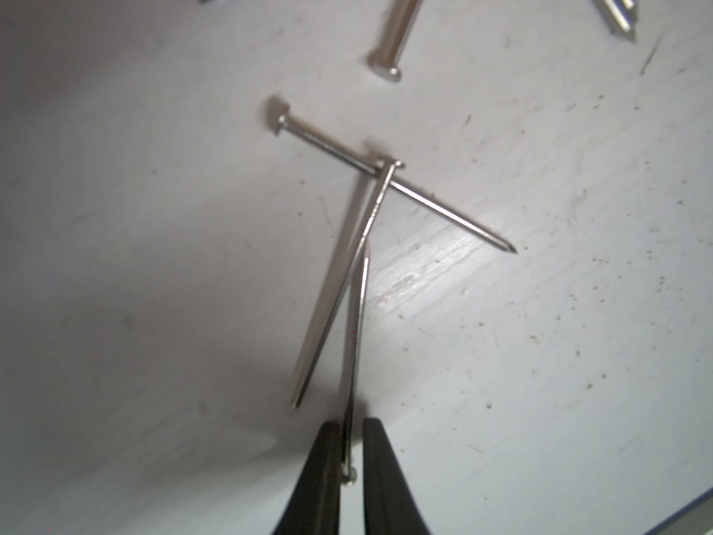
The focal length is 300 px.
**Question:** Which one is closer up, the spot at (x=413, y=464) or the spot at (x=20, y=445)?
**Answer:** The spot at (x=20, y=445).

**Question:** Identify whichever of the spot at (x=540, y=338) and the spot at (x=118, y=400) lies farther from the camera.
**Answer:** The spot at (x=540, y=338).

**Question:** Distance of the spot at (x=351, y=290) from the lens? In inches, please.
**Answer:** 3 inches.

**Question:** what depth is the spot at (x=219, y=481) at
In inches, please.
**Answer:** 3 inches.

